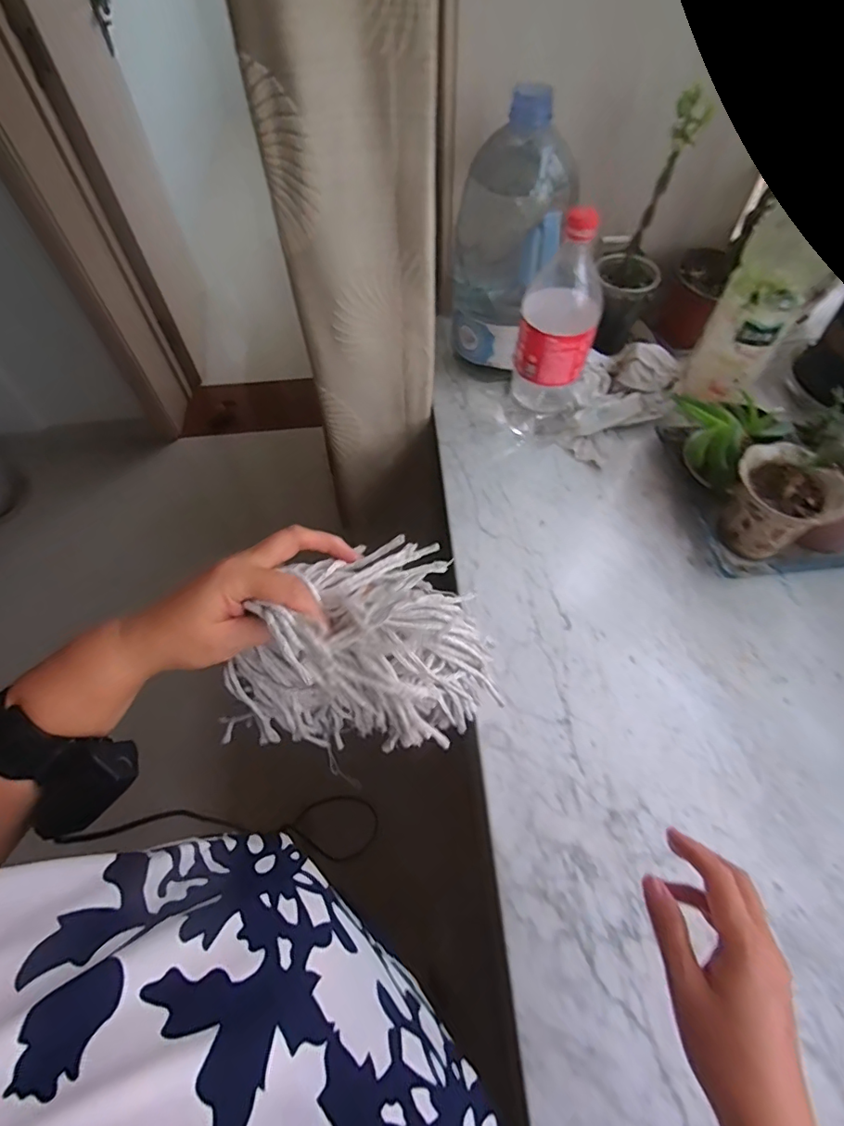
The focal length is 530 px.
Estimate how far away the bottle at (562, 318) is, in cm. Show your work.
Opposite edges: (588, 206), (531, 429)
Real span: about 27.8 cm
Apparent span = sqrt((588 - 531)^2 + (429 - 206)^2) = 230 px
Depth = focal length * real span / apparent span = 530 * 27.8 / 230 = 64.1 cm
